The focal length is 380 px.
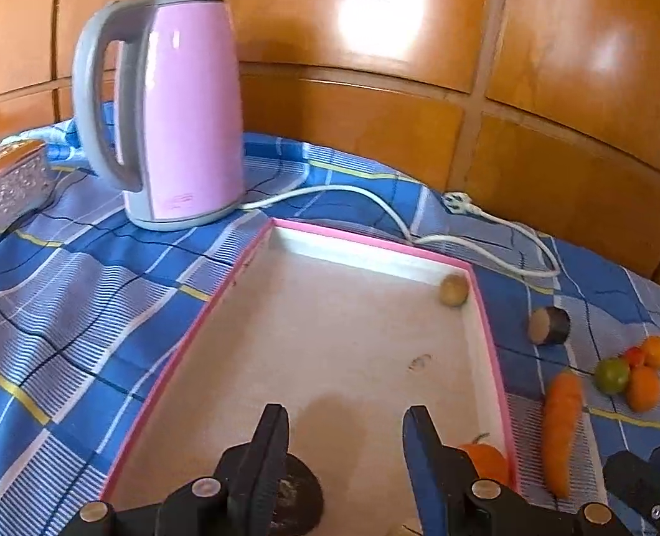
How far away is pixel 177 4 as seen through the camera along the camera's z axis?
264 mm

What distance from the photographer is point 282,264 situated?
0.329m

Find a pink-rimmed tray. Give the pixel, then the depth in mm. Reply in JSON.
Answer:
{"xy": [347, 329], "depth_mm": 276}

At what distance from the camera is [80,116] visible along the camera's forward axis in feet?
0.825

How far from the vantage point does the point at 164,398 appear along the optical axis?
0.582 feet

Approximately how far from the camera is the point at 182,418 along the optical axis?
0.185 meters

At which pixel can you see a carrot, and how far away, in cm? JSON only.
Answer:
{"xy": [560, 429], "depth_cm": 19.6}

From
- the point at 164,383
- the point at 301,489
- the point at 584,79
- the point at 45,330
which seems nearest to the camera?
the point at 301,489

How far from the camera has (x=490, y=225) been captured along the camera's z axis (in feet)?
1.482

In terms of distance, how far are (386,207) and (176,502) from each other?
1.414 ft

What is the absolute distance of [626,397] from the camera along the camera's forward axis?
0.244 m

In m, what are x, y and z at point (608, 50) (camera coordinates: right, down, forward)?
(0.357, -0.304, 0.343)

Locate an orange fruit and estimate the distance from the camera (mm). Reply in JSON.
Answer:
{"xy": [487, 461], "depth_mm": 157}

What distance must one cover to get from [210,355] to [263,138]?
38.3 centimetres

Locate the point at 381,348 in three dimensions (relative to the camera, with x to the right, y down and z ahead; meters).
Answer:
(0.036, 0.056, 0.263)

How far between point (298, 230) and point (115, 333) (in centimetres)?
18.2

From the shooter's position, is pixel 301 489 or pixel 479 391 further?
pixel 479 391

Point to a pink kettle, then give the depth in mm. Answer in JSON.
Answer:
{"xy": [167, 111], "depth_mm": 310}

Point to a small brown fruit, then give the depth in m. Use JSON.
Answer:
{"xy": [453, 290], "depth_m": 0.318}

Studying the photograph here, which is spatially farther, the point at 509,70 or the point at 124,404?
the point at 509,70

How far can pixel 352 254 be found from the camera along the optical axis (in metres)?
0.351

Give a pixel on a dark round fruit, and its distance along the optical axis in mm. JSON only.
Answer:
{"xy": [294, 497], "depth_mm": 144}

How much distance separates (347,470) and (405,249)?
209 mm
